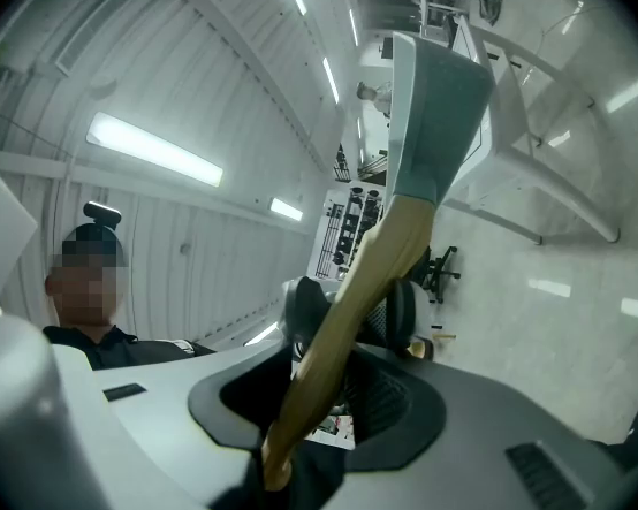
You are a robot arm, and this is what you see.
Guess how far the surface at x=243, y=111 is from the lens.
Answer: roughly 1.72 m
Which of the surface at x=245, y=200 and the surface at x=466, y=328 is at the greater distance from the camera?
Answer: the surface at x=245, y=200
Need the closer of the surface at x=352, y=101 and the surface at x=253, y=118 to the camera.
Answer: the surface at x=253, y=118
